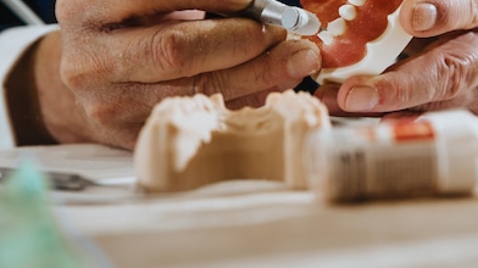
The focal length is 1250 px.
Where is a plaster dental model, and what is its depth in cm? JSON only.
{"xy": [227, 141], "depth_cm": 44.1}
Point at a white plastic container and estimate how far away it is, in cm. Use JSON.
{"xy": [401, 156], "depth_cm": 39.6}
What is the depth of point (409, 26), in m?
0.510
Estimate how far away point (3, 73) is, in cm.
59.4
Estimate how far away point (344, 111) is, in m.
0.515
